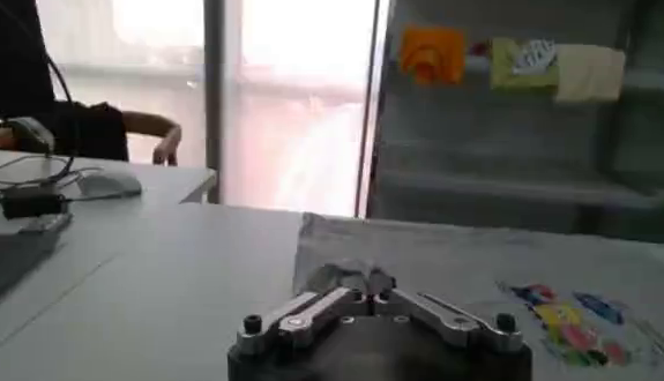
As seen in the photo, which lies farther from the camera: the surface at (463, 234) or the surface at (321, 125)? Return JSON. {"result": "surface at (321, 125)"}
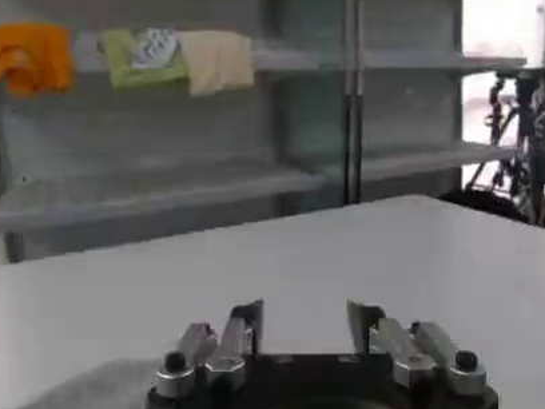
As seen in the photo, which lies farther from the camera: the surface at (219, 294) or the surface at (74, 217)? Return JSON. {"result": "surface at (74, 217)"}
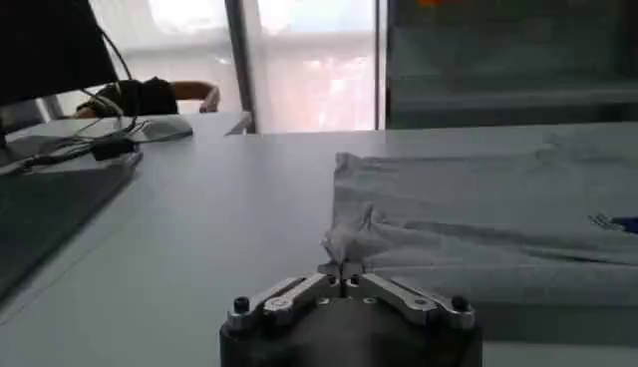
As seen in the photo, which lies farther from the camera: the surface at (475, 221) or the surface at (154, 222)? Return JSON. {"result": "surface at (154, 222)"}
